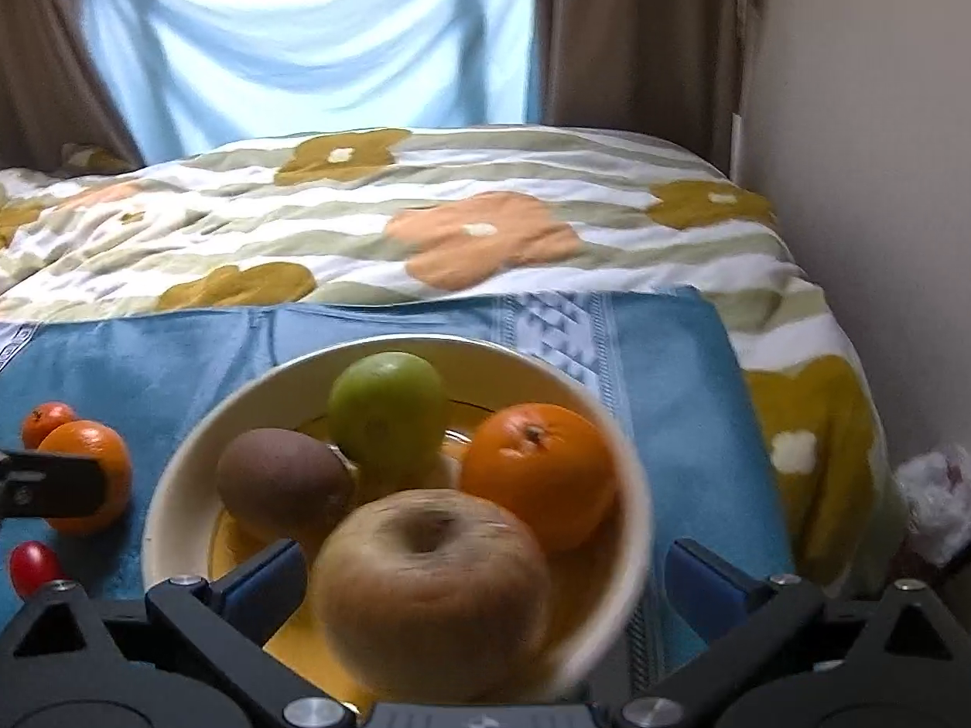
(1) How far off is the blue cloth at pixel (222, 43) from whoever took this picture in centimetres?
Solution: 125
(2) Would you say the green fruit at pixel (389, 403) is wider than 8.1 cm?
Solution: No
(3) Okay, the orange at pixel (544, 462) versus the green fruit at pixel (389, 403): which one's closer to the camera?
Solution: orange
(4) What depth would a depth sensor at the camera report for the bowl in centimetres?
Solution: 22
